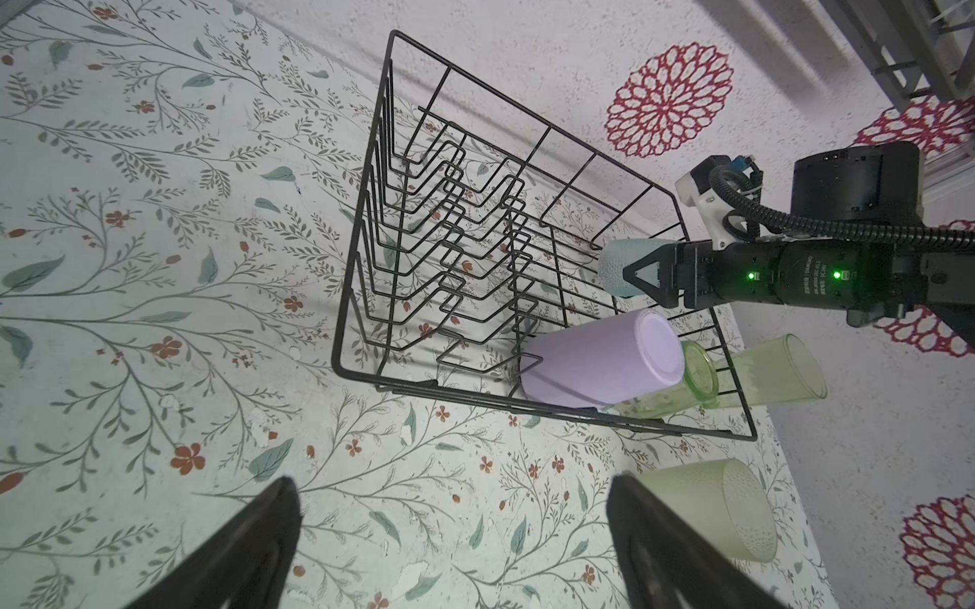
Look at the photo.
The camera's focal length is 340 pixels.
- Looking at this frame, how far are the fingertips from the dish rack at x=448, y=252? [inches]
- About 13.2 in straight-line.
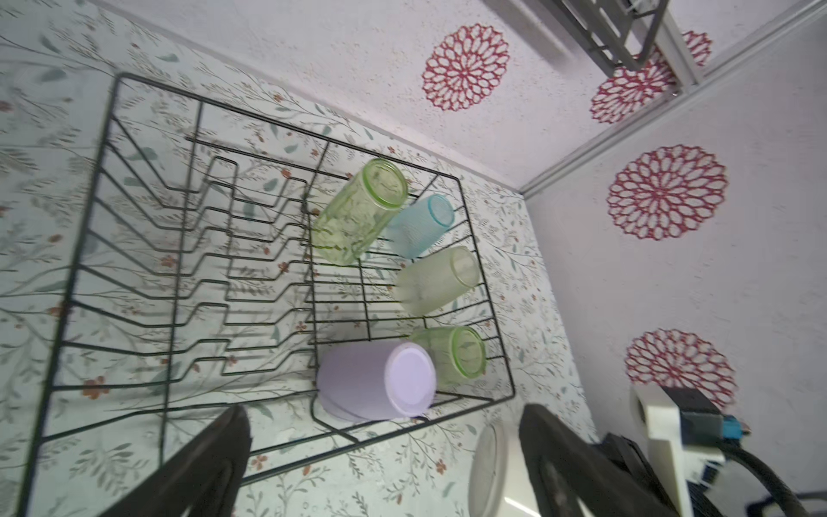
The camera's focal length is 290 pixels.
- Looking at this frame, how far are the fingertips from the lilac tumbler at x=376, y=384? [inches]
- About 7.1 in straight-line.
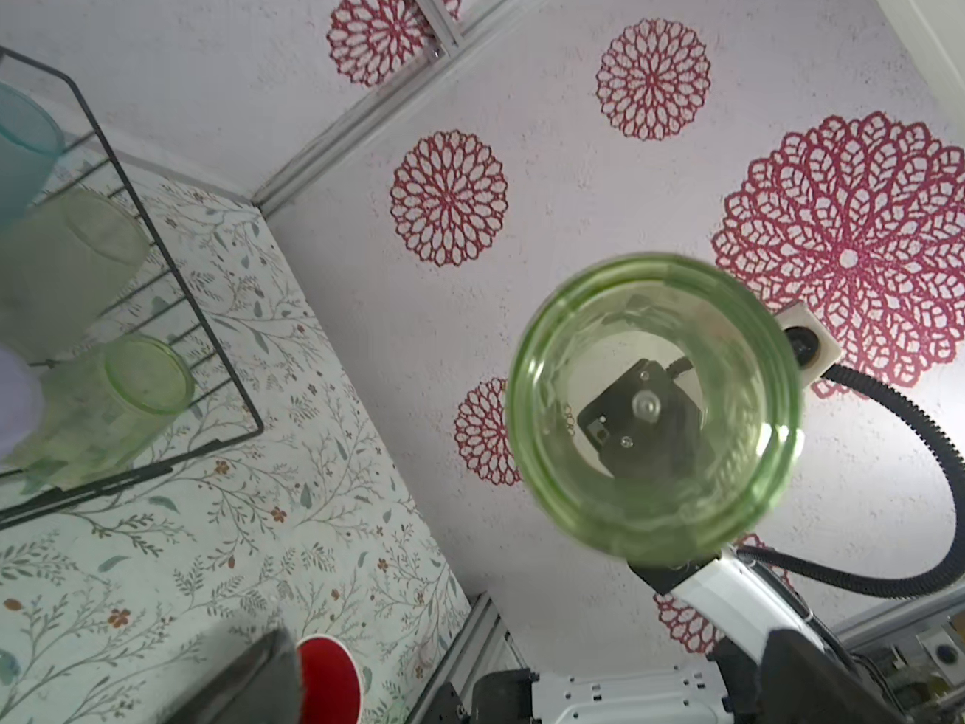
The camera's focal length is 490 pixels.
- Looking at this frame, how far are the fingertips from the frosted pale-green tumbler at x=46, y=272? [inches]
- About 17.4 in straight-line.
